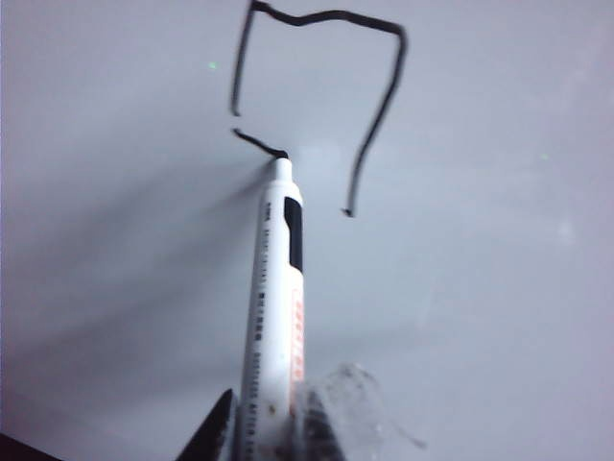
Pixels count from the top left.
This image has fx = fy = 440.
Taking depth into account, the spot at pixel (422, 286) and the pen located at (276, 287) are 3.2 inches apart.
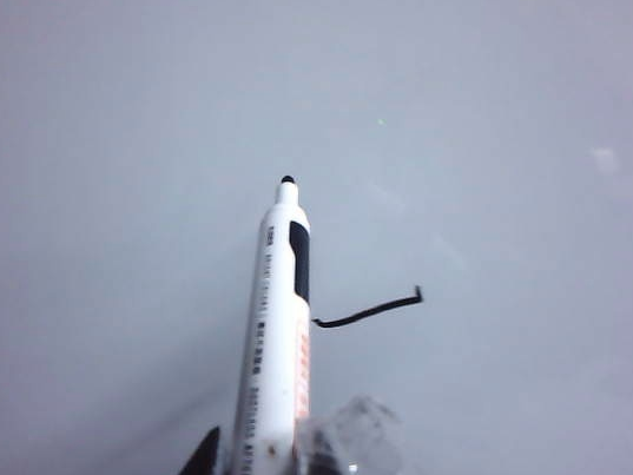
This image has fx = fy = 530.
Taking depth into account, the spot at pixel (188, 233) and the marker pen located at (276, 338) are 5.8 inches apart.
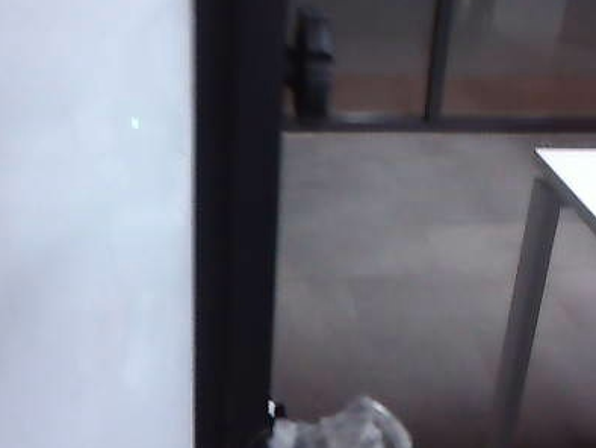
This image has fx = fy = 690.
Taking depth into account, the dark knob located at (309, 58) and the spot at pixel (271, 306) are 4.6 inches apart.
